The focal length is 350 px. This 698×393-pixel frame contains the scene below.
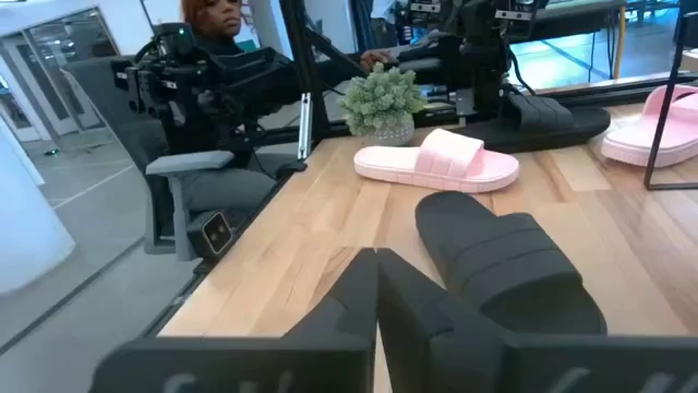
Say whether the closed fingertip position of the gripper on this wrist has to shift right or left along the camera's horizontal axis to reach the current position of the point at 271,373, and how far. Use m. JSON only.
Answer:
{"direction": "left", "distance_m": 0.018}

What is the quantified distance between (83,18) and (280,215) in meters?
4.61

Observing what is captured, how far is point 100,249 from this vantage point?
2152mm

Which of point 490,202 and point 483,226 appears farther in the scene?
point 490,202

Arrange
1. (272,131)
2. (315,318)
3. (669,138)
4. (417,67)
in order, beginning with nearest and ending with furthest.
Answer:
(315,318) → (669,138) → (272,131) → (417,67)

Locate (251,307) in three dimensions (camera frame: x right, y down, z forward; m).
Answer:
(-0.097, 0.112, 0.364)

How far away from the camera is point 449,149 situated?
1.597ft

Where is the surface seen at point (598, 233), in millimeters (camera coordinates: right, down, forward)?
(255, 35, 356)

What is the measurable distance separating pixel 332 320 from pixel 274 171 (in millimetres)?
648

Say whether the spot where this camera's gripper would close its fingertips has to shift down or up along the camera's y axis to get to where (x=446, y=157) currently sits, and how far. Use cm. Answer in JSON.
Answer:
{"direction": "up", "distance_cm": 7.3}

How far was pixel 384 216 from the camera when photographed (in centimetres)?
46.7

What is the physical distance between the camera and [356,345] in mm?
35

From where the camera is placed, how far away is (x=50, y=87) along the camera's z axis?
13.204 ft

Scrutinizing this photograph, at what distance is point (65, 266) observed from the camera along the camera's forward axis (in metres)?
2.04

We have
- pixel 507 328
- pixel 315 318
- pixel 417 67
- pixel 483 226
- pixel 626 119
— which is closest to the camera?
pixel 315 318

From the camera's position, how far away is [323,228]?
0.47 metres

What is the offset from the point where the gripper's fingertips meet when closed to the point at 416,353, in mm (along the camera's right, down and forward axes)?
(3, 11, -42)

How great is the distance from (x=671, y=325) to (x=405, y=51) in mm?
1072

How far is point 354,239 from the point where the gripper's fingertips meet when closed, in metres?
0.33

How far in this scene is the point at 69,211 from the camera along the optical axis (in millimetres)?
2860

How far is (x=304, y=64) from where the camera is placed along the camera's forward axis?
29.32 inches

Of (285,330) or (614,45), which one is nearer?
(285,330)

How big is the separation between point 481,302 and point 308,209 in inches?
12.69

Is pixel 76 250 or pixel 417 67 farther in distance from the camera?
pixel 76 250

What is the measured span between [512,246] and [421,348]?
0.24 metres

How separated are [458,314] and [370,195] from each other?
461 millimetres

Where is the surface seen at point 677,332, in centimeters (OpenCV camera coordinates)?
(23.5, 9.5, 24.9)
